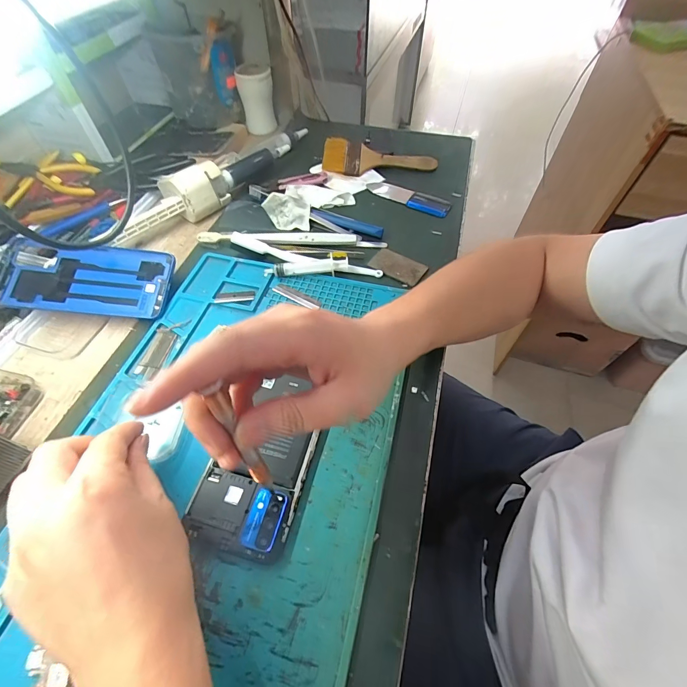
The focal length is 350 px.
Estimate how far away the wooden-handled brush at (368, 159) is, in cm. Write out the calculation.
Edges: (323, 151), (436, 169)
Real size across the view ≈ 17.0 cm
Size in the image = √((436 − 323)² + (169 − 151)²) = 114 px
Depth = focal length × real size ÷ size in the image = 350 × 17.0 ÷ 114 = 52.2 cm
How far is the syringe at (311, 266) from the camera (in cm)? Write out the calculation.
Edges: (265, 270), (348, 264)
Real size across the view ≈ 9.1 cm
Size in the image = √((348 − 265)² + (270 − 264)²) = 83 px
Depth = focal length × real size ÷ size in the image = 350 × 9.1 ÷ 83 = 38.4 cm
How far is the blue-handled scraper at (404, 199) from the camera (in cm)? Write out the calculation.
Edges: (367, 185), (449, 211)
Real size across the view ≈ 11.8 cm
Size in the image = √((449 − 367)² + (211 − 185)²) = 86 px
Depth = focal length × real size ÷ size in the image = 350 × 11.8 ÷ 86 = 48.0 cm
